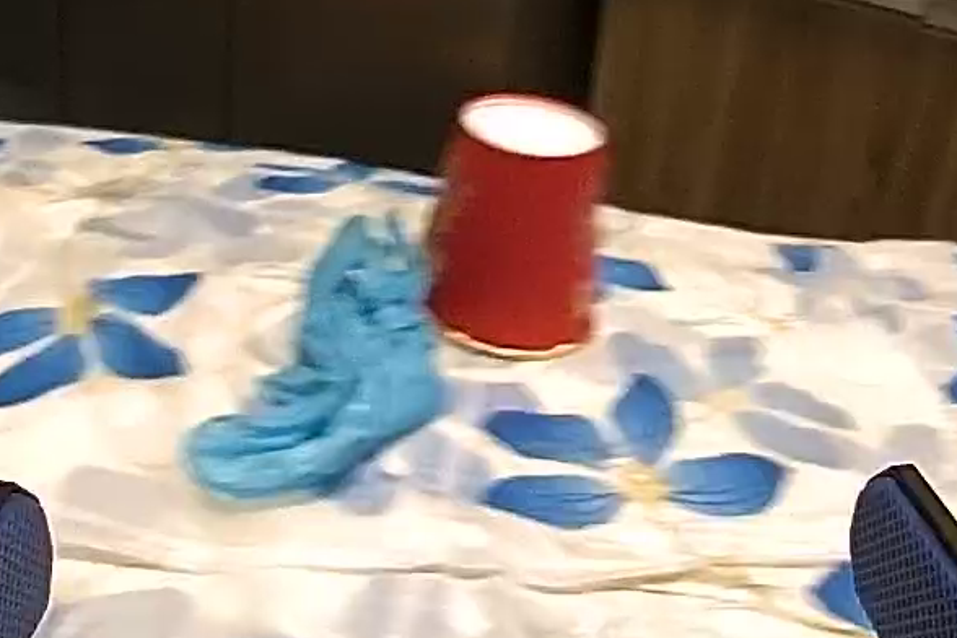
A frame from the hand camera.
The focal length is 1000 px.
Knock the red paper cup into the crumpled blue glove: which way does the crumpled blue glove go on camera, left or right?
left
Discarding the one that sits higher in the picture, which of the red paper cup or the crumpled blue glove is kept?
the crumpled blue glove
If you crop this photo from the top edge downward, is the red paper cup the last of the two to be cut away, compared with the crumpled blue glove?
no
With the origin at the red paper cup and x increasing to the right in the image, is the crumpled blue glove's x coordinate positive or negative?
negative
